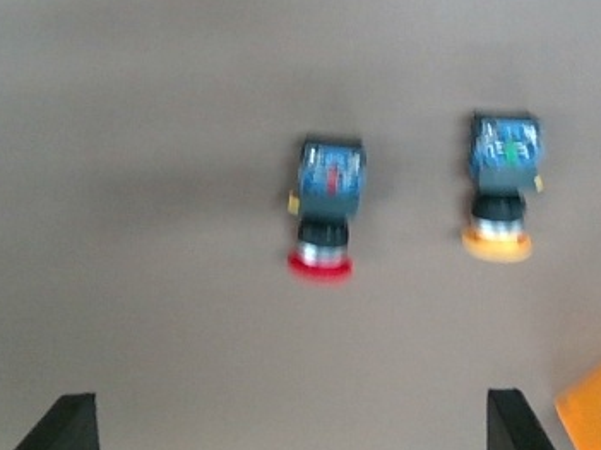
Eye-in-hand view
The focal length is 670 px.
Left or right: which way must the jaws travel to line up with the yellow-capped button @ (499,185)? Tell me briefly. Right.
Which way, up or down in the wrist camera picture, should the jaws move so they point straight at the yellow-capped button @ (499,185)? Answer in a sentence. The answer is up.
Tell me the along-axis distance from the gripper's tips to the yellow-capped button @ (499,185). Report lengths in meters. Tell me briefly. About 0.196 m, forward only.
